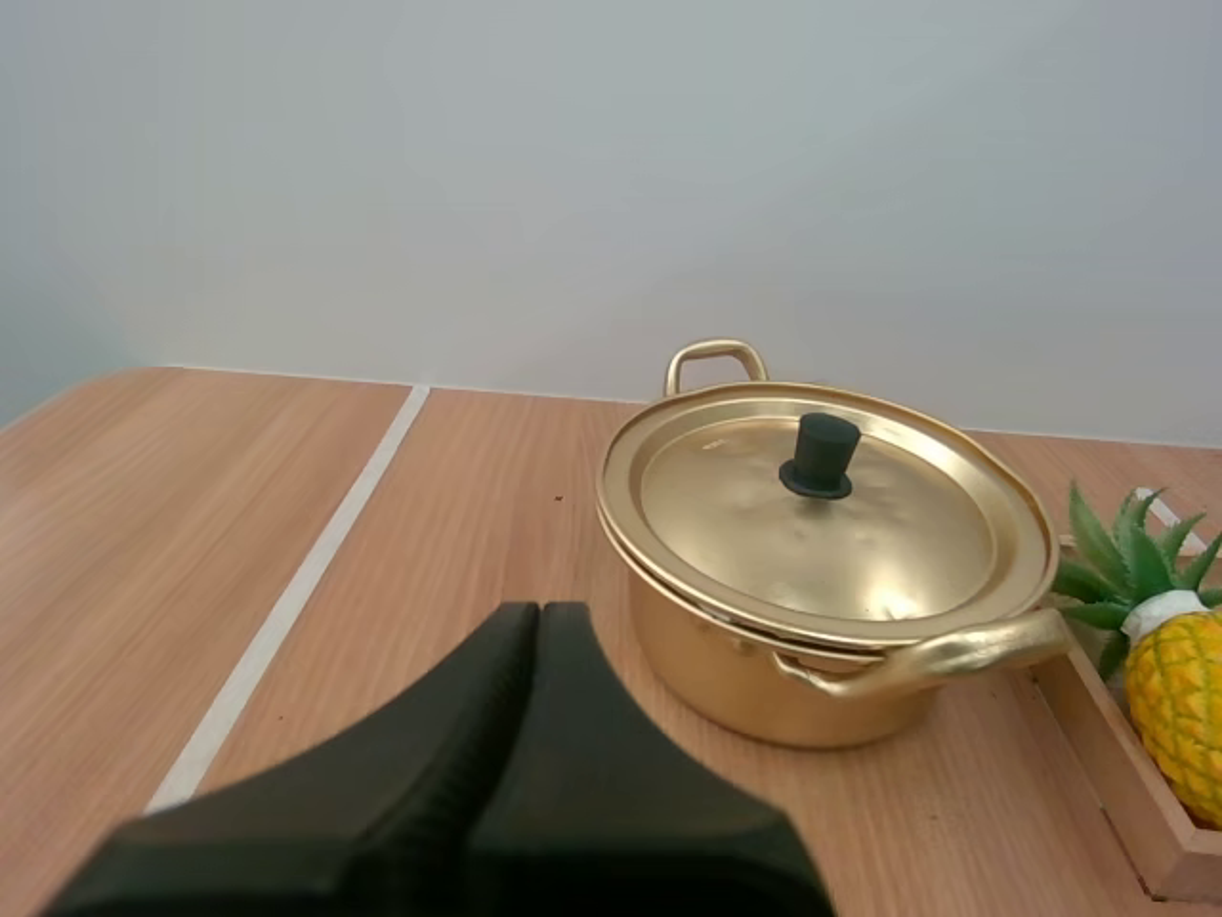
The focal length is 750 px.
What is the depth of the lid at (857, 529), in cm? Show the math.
Real size: about 16.5 cm
Edges: (616, 434), (1037, 600)
Size in the image = sqrt((1037 - 616)^2 + (600 - 434)^2) = 453 px
Distance = focal length * real size / size in the image = 750 * 16.5 / 453 = 27.3 cm
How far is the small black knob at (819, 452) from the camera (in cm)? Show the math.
Real size: about 3.0 cm
Edges: (812, 495), (826, 416)
Size in the image = sqrt((826 - 812)^2 + (495 - 416)^2) = 80 px
Distance = focal length * real size / size in the image = 750 * 3.0 / 80 = 28.1 cm
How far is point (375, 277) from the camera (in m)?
0.461
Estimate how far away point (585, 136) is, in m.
0.411
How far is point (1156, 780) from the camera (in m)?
0.239
